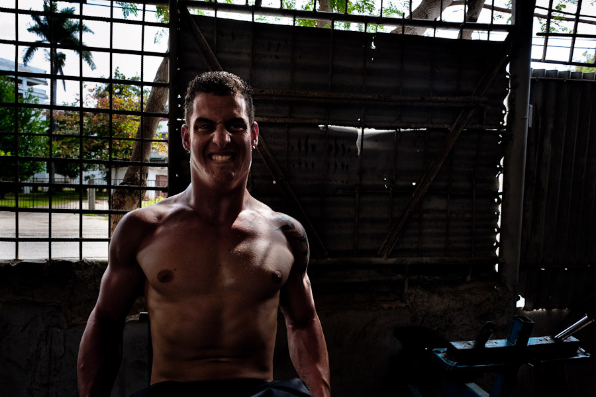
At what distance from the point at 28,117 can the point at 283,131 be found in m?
23.2

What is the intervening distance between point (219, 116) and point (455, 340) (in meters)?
2.82

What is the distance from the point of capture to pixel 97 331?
1780 millimetres

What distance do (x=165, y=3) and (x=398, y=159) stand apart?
2182mm

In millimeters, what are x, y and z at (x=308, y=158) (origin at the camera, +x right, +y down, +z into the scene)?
(88, -321, 3076)

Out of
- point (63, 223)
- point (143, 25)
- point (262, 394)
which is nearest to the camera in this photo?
point (262, 394)

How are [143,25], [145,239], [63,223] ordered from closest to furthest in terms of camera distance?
1. [145,239]
2. [143,25]
3. [63,223]

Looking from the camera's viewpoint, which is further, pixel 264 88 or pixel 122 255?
pixel 264 88

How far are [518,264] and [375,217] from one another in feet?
4.49

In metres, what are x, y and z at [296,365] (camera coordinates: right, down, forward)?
(-0.01, 0.88, 2.02)

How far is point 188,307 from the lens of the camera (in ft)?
5.90

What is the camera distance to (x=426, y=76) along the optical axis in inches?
126

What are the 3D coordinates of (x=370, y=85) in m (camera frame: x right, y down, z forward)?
(0.59, -0.92, 3.11)

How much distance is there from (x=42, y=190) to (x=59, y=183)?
28.4 metres

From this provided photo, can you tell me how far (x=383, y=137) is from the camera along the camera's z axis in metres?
3.17

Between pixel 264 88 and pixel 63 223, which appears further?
pixel 63 223

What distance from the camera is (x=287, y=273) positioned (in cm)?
202

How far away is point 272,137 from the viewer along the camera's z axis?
9.87 feet

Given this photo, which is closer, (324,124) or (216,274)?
(216,274)

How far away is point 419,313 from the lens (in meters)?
3.27

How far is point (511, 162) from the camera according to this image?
10.8ft

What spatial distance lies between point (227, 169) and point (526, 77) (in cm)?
280

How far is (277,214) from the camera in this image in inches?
88.4
